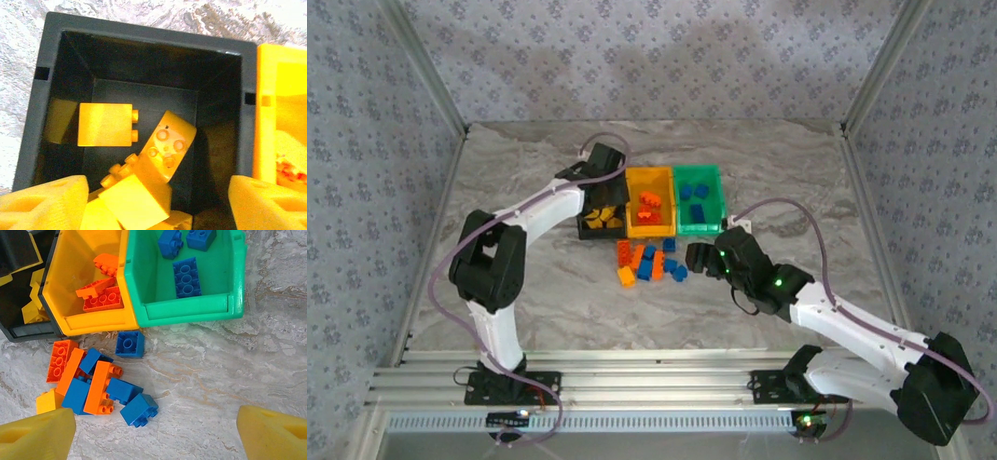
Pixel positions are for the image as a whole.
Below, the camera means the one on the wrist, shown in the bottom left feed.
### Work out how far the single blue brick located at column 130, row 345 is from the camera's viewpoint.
It's 25.5 centimetres away.

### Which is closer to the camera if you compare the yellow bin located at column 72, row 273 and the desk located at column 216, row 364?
The desk sits closer.

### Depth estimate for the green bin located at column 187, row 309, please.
20.9 centimetres.

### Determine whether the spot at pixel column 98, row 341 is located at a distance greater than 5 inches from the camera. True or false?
true

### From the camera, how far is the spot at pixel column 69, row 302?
Looks like 27.5 centimetres.

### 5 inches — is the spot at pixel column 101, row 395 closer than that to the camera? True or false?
false

